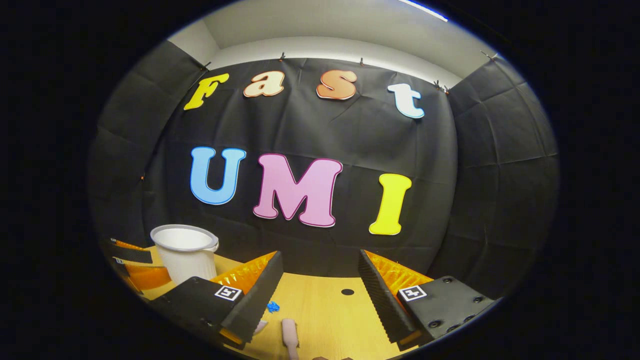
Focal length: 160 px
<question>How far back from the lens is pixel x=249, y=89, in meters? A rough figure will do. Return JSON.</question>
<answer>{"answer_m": 0.69}</answer>
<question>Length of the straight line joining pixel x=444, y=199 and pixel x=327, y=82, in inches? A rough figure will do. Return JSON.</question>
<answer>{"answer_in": 37}</answer>
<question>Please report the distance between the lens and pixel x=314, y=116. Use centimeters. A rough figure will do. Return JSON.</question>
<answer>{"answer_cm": 69}</answer>
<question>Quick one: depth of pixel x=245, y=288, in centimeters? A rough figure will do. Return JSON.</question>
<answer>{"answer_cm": 7}</answer>
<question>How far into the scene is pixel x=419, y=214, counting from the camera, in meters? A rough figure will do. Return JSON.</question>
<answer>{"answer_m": 0.64}</answer>
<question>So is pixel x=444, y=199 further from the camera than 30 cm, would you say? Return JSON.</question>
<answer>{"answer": true}</answer>
